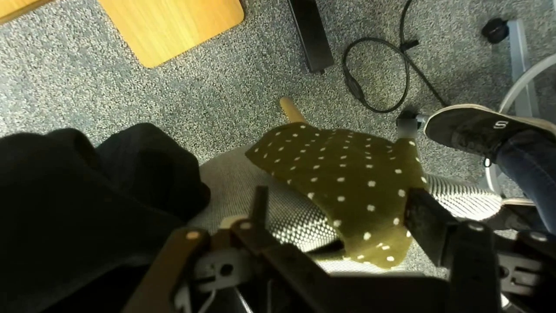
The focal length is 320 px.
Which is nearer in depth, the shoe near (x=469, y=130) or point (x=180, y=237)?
Point (x=180, y=237)
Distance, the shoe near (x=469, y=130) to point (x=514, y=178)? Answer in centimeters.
16.8 centimeters
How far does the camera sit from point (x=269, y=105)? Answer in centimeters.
95.8 centimeters
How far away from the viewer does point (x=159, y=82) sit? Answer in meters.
0.887 meters
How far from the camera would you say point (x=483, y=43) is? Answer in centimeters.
105.3 centimeters
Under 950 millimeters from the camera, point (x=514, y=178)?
Yes
